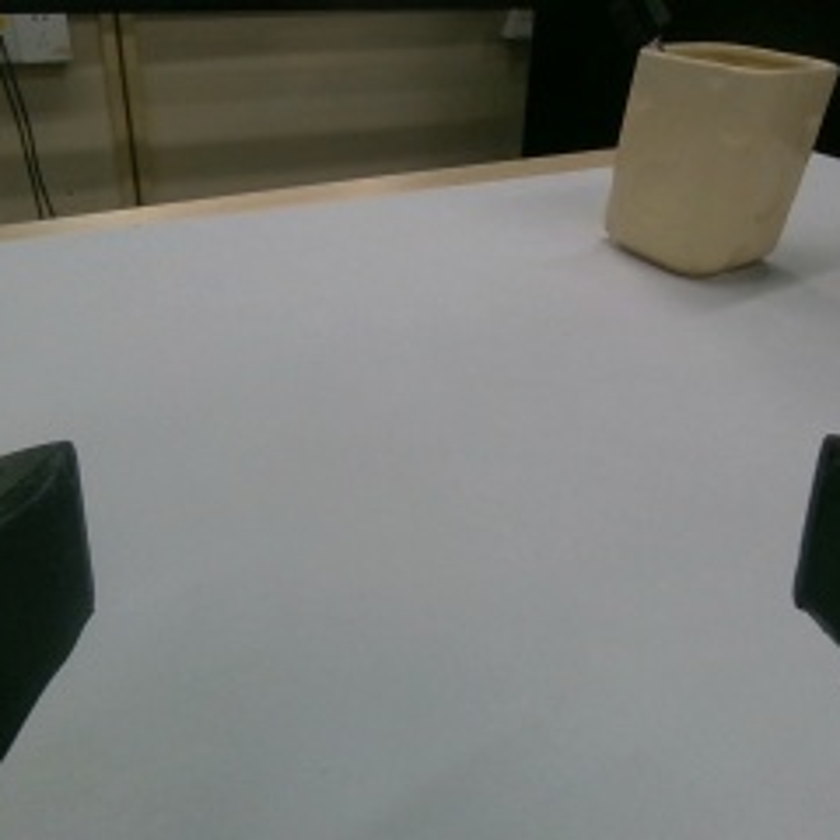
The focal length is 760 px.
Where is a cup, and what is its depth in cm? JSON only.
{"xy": [726, 106], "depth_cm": 37.1}
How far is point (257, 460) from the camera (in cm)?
27.1
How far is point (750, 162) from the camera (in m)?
0.383
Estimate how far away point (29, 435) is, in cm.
27.8
